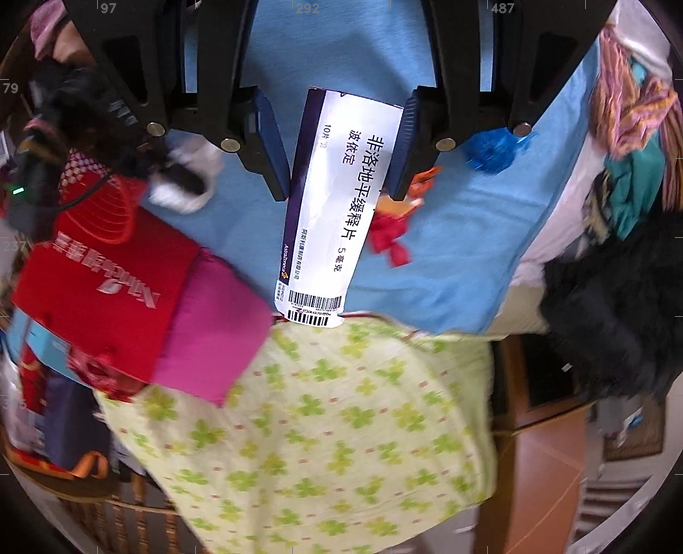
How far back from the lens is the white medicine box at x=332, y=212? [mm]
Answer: 115
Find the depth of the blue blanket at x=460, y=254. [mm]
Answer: 537
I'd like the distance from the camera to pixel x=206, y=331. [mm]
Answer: 521
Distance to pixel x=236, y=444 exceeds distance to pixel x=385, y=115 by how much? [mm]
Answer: 554
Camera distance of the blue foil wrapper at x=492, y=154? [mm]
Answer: 270
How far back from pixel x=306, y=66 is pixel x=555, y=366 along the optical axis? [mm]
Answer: 486
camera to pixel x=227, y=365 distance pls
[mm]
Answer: 615
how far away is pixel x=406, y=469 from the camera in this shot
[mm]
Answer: 759
